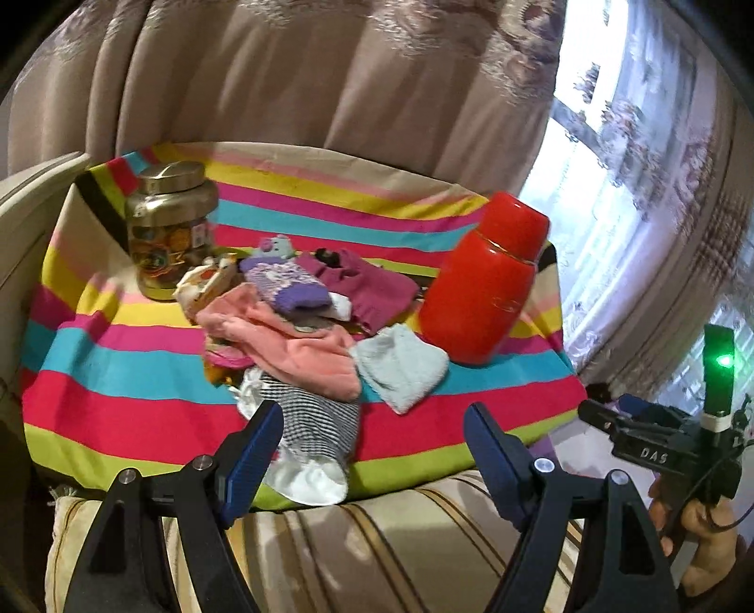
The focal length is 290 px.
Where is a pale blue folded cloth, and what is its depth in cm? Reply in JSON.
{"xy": [401, 366], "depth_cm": 33.7}
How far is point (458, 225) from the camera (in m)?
0.702
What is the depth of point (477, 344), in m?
0.369
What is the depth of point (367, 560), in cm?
13.8
